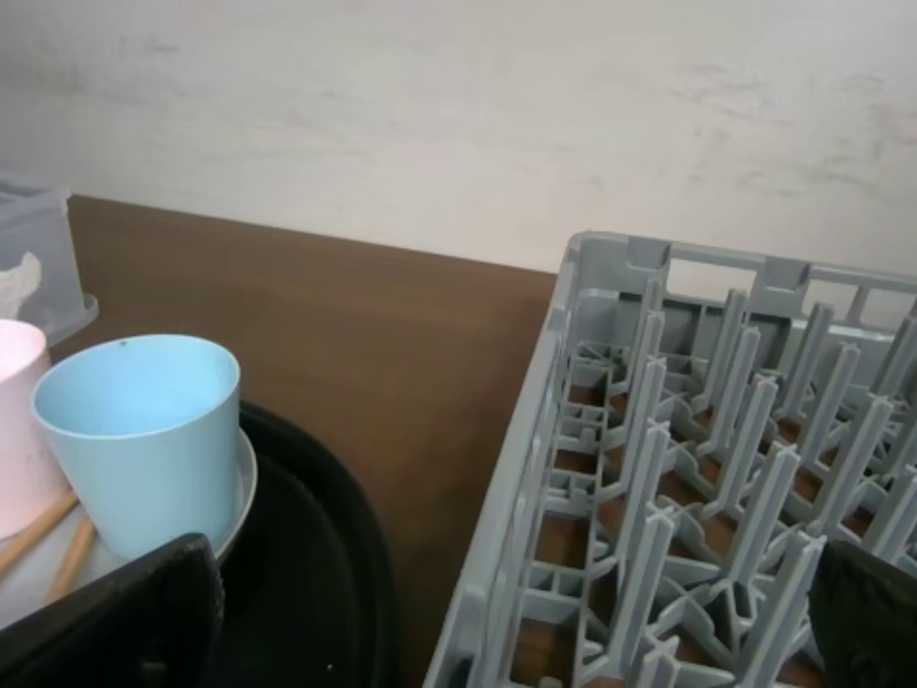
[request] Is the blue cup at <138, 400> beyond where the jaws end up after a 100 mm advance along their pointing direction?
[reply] Yes.
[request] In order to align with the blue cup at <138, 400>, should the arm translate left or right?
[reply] Left.
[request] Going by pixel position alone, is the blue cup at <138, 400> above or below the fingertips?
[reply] Above.
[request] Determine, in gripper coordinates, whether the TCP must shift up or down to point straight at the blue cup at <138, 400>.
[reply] Down.
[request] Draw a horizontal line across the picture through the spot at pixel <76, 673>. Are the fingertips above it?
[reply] Yes.
